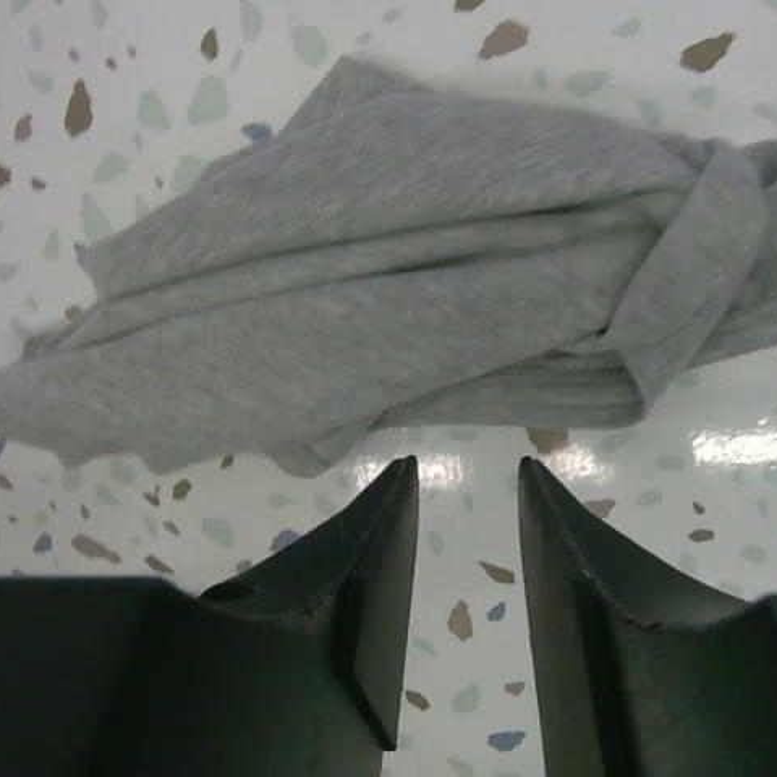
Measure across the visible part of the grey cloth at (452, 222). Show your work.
Real size ~ 12.7 cm
Endpoints: (431, 91), (485, 423)
Size in the image = sqrt((485 - 431)**2 + (423 - 91)**2) = 336 px
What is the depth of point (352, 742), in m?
0.069
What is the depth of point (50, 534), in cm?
34.5
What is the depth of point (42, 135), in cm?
29.6
